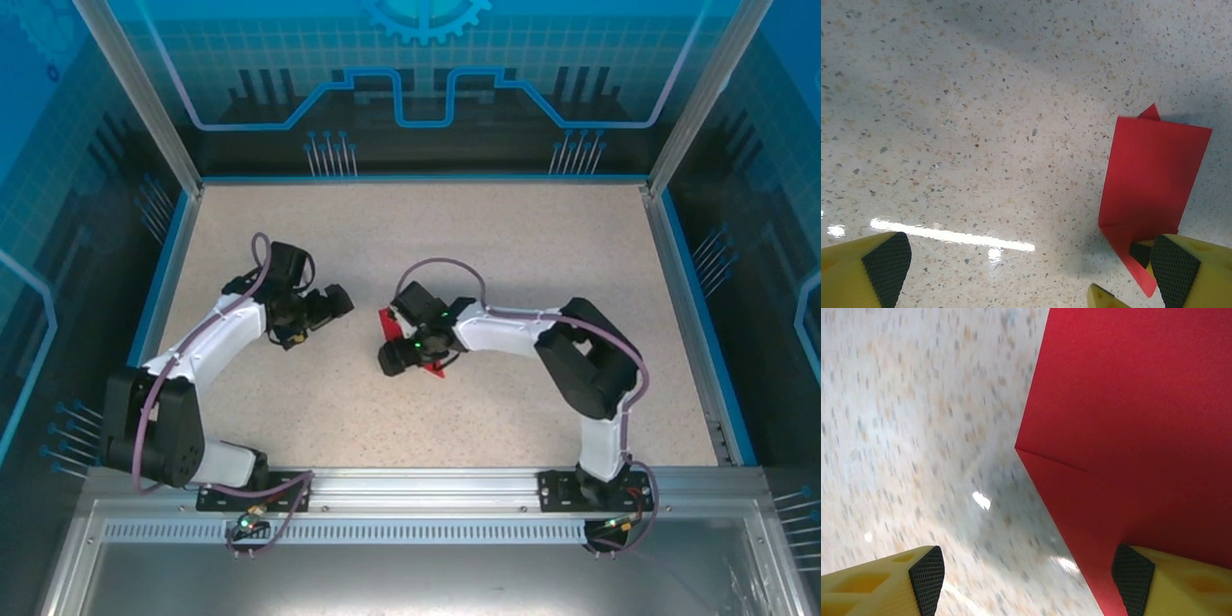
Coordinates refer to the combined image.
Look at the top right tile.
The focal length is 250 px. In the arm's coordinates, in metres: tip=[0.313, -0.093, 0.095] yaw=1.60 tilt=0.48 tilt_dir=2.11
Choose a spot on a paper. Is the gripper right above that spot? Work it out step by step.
Paper: at (1152, 173)
Spot straight below the gripper: (978, 176)
Error right in the image ≈ 0.162 m
Error up in the image ≈ -0.019 m
Image right, in the arm's axes = (cos(yaw), sin(yaw)) = (cos(1.60), sin(1.60)) = (-0.029, 1.000)
Image up, in the arm's axes = (-sin(yaw), cos(yaw)) = (-1.000, -0.029)
Move = error right · image right + error up · image up = 0.162 · (-0.029, 1.000) + (-0.019) · (-1.000, -0.029) = (0.014, 0.163) m
Goal = tip + move = (0.313, -0.093) + (0.014, 0.163) = (0.327, 0.070) m
Length of the move = √(0.014² + 0.163²) = 0.164 m
Lined up (within 0.02 m)? 0.164 ≥ 0.02, so no
